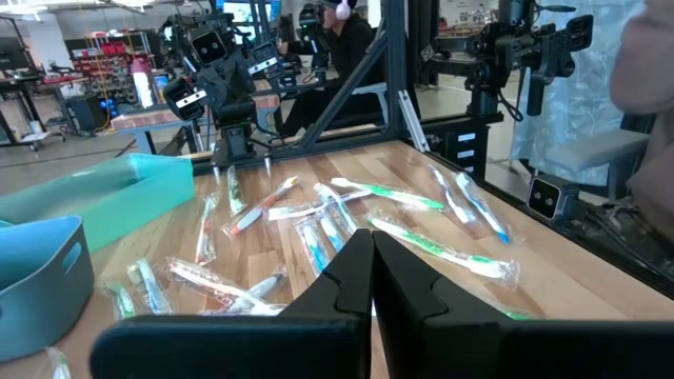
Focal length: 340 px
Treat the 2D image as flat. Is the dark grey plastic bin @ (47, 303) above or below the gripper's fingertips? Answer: below
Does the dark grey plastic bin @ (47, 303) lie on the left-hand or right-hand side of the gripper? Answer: left
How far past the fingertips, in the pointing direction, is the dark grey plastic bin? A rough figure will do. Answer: 6 inches
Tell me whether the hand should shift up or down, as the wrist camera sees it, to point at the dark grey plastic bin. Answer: down
